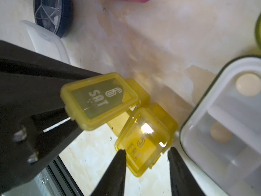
in-plane offset from the gripper's centerline to the small yellow pillbox at column 144, row 145: left 3 mm, up 10 mm
